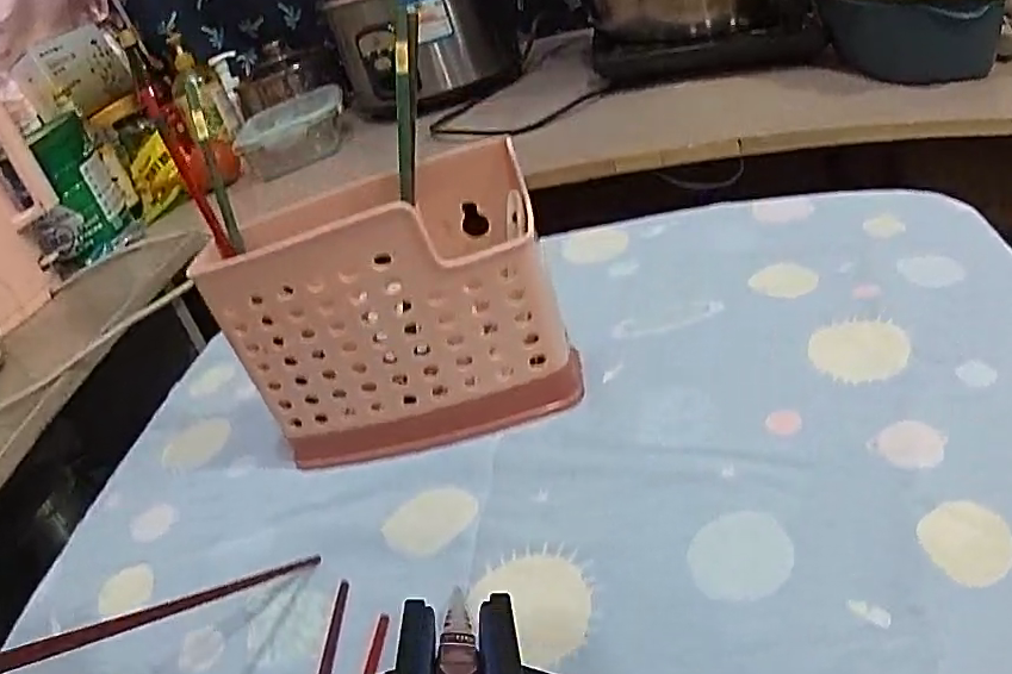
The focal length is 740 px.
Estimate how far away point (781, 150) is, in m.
0.574
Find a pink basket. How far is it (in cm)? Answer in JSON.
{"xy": [384, 326], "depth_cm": 38.8}
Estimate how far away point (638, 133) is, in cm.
64.6
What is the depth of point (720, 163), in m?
0.645
